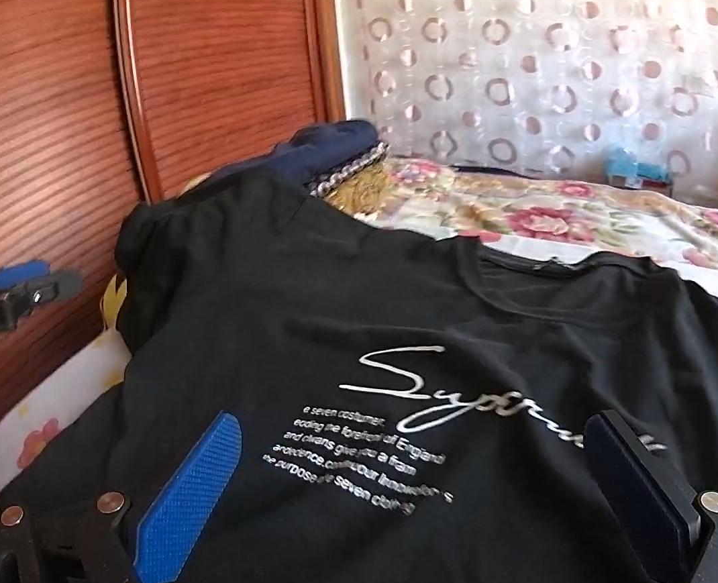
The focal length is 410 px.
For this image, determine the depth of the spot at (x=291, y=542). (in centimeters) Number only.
16.8
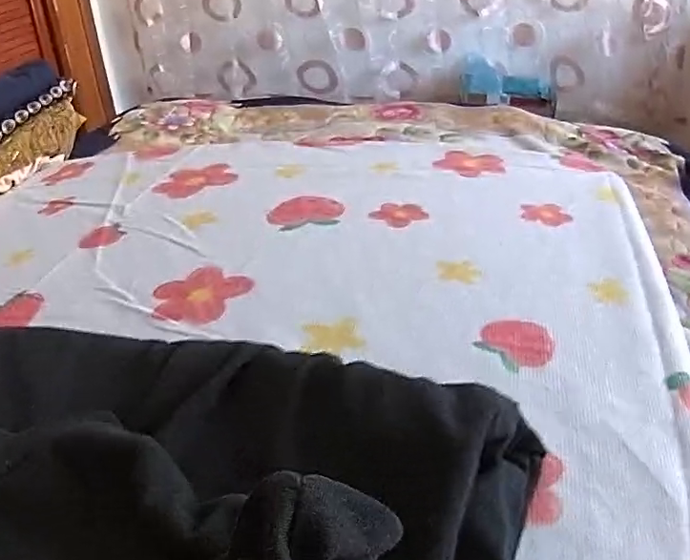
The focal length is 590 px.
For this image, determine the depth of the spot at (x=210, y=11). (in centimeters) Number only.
206.6
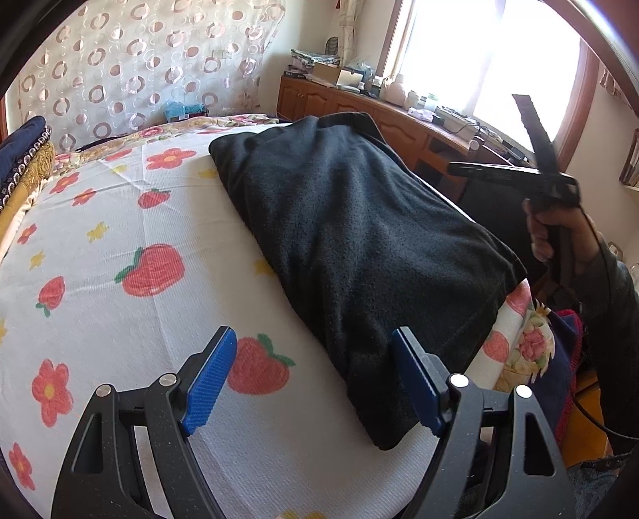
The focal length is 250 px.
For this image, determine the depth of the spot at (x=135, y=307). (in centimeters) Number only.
12.0
